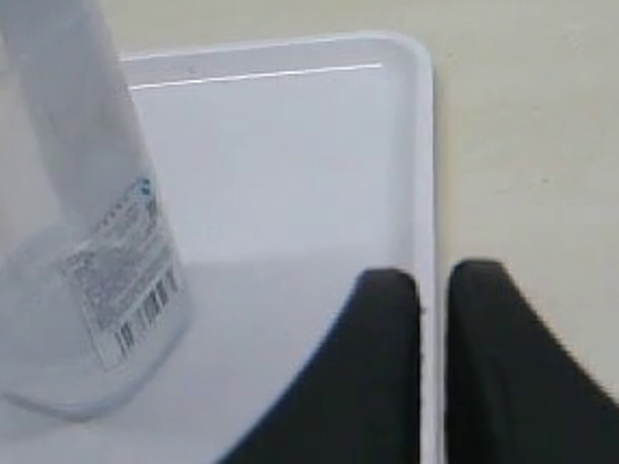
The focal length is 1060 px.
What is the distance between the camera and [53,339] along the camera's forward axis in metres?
0.333

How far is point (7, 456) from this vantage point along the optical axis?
351mm

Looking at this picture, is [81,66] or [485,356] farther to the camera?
[81,66]

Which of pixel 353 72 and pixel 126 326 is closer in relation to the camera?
pixel 126 326

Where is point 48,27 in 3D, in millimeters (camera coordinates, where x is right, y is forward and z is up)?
(-64, 266, 51)

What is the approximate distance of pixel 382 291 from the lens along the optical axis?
0.108 m

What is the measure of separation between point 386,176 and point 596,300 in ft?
0.329

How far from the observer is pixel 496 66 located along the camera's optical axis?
1.483ft

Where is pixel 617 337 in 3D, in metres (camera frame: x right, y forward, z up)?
(0.097, 0.338, -0.033)

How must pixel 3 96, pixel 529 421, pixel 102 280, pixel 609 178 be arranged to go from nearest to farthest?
pixel 529 421 → pixel 3 96 → pixel 102 280 → pixel 609 178

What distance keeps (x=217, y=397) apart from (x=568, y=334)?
0.113 m

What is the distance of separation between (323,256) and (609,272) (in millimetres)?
101

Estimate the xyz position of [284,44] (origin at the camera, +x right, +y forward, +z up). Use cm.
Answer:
(-1.2, 47.9, 8.5)

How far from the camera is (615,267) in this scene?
0.358 metres

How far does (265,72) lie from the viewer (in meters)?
0.479

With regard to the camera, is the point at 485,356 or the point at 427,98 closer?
the point at 485,356

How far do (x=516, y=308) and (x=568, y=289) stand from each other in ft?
0.859

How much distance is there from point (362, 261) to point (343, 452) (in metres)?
0.306

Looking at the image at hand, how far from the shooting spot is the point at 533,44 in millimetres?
459

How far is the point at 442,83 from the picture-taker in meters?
0.450

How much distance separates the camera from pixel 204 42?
50.7 cm

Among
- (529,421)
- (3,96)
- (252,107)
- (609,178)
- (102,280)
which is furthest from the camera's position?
(252,107)

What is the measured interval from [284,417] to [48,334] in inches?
10.16
